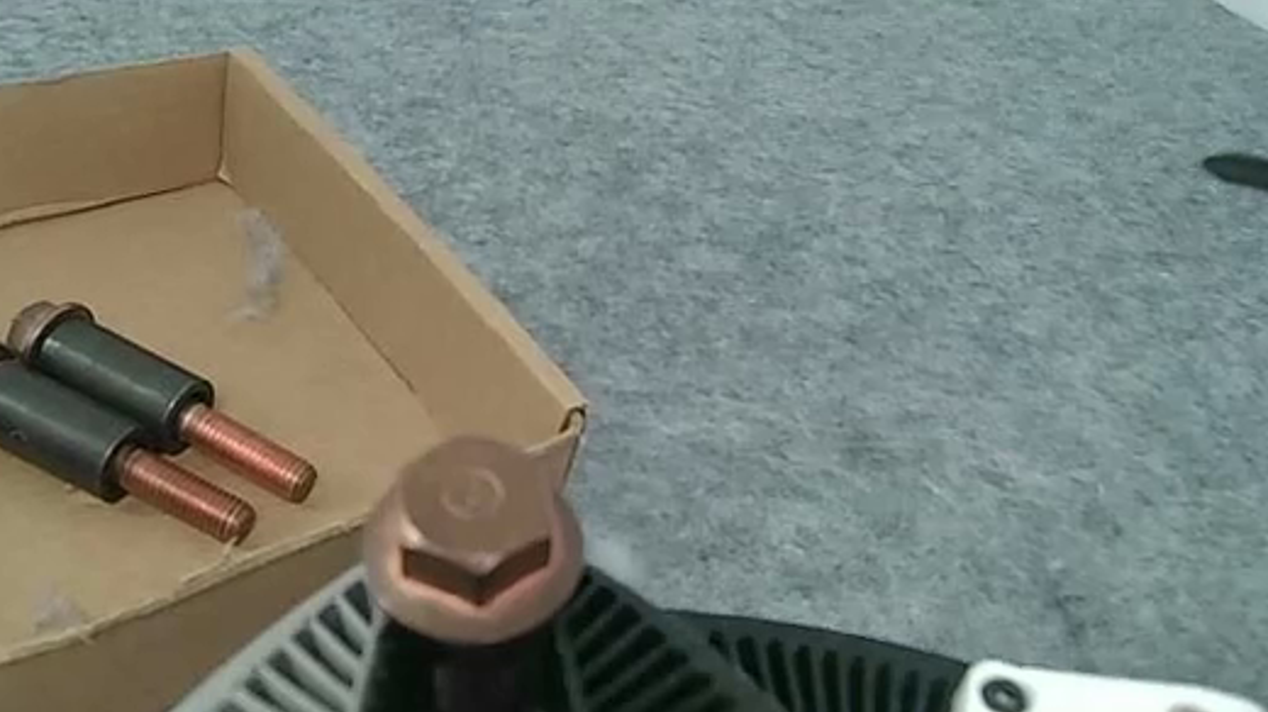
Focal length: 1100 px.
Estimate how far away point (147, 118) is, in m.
0.328
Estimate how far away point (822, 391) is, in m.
0.346
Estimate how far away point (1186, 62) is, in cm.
57.9
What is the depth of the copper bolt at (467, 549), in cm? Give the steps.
True size ≈ 2.0 cm
Edge pixels: (385, 608), (554, 488)
Size in pixels = √((554 − 385)² + (608 − 488)²) = 207 px
Depth = focal length × true size ÷ size in pixels = 1100 × 2.0 ÷ 207 = 10.6 cm
